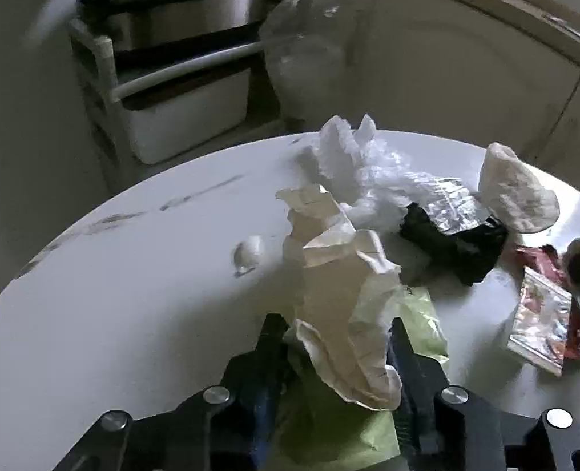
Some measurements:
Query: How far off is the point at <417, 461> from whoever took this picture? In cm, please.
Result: ~6.5cm
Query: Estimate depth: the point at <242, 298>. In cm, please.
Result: ~15.4cm
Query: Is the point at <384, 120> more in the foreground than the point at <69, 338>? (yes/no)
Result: no
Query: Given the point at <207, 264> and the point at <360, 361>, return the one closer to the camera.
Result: the point at <360, 361>
